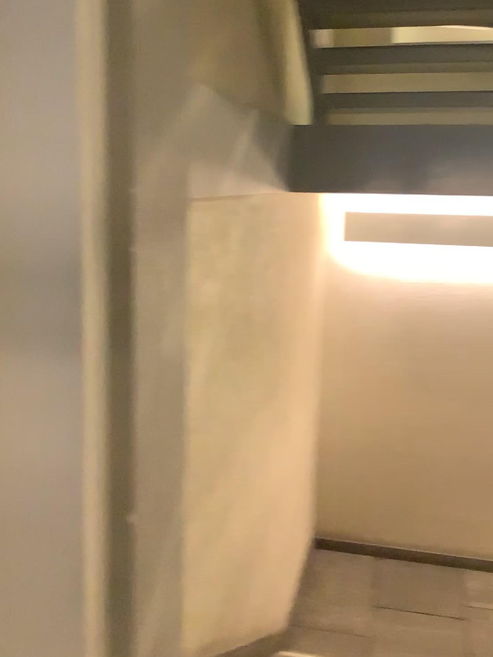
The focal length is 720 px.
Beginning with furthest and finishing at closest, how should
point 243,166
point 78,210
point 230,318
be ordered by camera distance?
point 230,318
point 243,166
point 78,210

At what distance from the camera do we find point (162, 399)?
1.98 metres

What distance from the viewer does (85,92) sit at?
62.8 inches

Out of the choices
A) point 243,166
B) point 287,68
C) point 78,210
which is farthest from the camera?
point 287,68

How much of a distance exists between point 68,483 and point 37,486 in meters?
0.09

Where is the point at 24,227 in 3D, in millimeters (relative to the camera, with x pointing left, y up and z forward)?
(527, 240, 1702)

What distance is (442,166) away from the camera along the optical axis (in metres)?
3.65

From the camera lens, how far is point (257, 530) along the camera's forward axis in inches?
131

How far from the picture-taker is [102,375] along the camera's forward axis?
1.76 m

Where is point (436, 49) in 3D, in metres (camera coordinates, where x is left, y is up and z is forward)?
(-0.87, 1.28, 3.21)

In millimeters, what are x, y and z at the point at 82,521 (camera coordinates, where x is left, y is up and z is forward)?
(401, -468, 1798)

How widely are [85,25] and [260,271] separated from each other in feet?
5.88

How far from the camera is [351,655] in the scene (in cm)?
377

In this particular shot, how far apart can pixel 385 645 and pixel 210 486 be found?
6.47 ft

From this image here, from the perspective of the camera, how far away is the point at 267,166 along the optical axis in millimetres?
2984

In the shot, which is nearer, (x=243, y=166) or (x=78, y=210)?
(x=78, y=210)

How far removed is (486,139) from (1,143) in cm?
266

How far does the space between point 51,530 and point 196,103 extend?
1.23 m

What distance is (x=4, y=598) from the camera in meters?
1.93

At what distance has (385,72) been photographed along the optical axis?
3.42 m

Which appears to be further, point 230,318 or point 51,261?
point 230,318

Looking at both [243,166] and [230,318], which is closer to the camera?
[243,166]

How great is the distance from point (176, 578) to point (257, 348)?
125 centimetres
